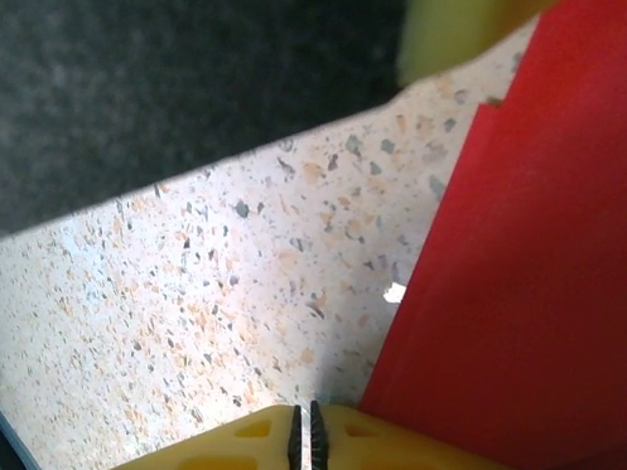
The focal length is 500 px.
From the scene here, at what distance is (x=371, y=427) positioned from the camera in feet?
0.257

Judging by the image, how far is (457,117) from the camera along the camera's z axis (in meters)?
0.064

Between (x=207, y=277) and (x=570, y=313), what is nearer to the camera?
(x=570, y=313)

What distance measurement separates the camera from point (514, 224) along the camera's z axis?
0.193ft

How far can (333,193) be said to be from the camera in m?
0.080

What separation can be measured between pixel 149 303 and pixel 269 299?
50mm

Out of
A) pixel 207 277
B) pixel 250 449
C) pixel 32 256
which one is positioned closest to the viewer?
pixel 250 449

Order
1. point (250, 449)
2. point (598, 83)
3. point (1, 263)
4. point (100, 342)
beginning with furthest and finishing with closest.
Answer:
point (1, 263) → point (100, 342) → point (250, 449) → point (598, 83)

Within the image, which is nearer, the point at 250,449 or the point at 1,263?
the point at 250,449

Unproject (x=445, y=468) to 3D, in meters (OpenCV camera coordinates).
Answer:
(0.018, 0.032, 0.066)

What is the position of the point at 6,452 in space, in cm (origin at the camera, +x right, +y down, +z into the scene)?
(-19.8, 14.1, 30.7)

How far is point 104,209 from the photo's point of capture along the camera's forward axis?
0.138 metres

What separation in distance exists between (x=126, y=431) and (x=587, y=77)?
0.168 metres

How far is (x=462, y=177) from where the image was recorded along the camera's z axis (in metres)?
0.063

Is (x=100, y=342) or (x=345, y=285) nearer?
(x=345, y=285)

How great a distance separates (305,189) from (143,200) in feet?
0.184

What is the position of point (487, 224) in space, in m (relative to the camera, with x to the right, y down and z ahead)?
(0.021, -0.001, 0.061)

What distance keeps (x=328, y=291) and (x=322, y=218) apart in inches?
0.51

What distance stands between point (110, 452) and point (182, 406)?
0.072 meters

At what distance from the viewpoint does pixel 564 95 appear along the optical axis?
53 mm

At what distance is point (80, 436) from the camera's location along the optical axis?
202 mm

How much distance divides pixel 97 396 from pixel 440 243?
0.156 metres

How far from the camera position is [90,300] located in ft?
0.525
